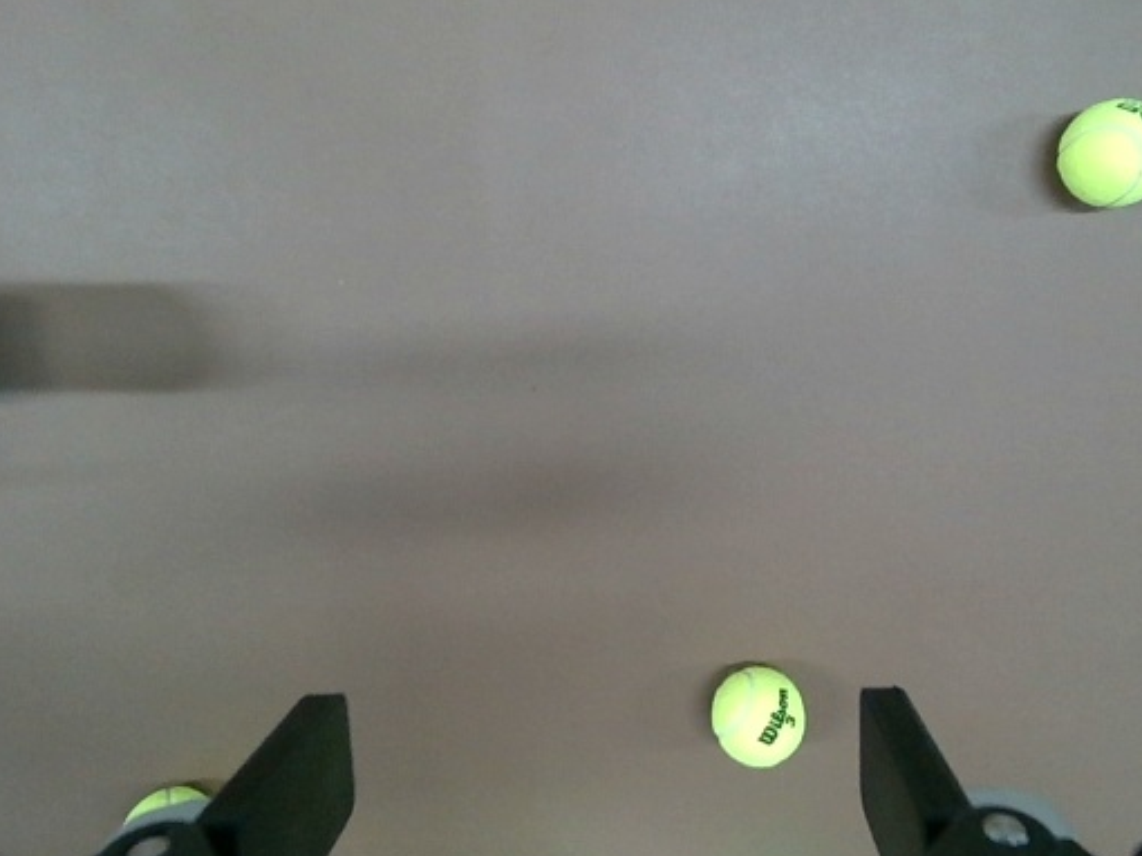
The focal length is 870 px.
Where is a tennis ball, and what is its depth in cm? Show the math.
Pixel: (1118, 146)
Endpoints: (1116, 99), (1116, 207)
Size in the image = 207 - 99 = 108 px
Actual size ≈ 6.7 cm
Depth = focal length · actual size / size in the image = 870 · 6.7 / 108 = 54.0 cm
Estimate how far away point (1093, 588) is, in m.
0.65
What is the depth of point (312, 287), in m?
0.61
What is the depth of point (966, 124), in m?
0.58
